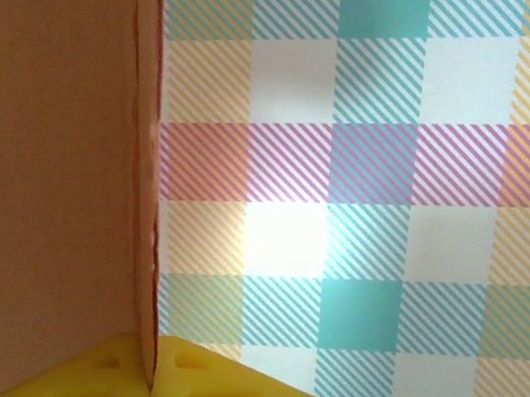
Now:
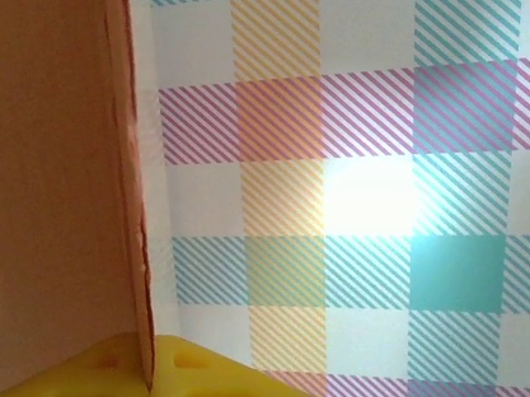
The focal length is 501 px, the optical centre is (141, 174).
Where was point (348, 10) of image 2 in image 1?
[277, 65]
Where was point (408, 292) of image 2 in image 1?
[317, 331]
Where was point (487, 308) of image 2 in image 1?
[384, 347]
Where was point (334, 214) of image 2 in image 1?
[254, 255]
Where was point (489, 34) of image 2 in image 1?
[396, 100]
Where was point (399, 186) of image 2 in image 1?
[314, 232]
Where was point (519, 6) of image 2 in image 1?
[421, 78]
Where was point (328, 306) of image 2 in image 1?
[244, 343]
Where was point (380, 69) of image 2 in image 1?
[303, 122]
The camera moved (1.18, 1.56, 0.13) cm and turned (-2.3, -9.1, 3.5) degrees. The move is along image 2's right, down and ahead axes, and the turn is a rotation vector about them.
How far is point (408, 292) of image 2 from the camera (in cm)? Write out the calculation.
Match in image 1: (317, 331)
Lens distortion: small
Without the rotation = (317, 331) rotated by (2.3, 9.1, -3.5) degrees = (419, 306)
Disparity in y = 306 - 292 = 14 px
Pixels from centre = 306 - 174 = 132 px
Depth = (focal length × move down - pixels from centre × move ahead) / disparity = (501 × 1.56 - 132 × 0.13) / 14 = (781.56 - 17.16) / 14 = 764.4 / 14 = 54.6 cm
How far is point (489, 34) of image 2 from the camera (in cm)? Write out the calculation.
Match in image 1: (396, 100)
Lens distortion: small
Without the rotation = (396, 100) rotated by (2.3, 9.1, -3.5) degrees = (502, 51)
Disparity in y = 51 - 34 = 17 px
Pixels from centre = 51 - 174 = -123 px
Depth = (focal length × move down - pixels from centre × move ahead) / disparity = (501 × 1.56 - (-123) × 0.13) / 17 = (781.56 - (-15.99)) / 17 = 797.55 / 17 = 46.9 cm
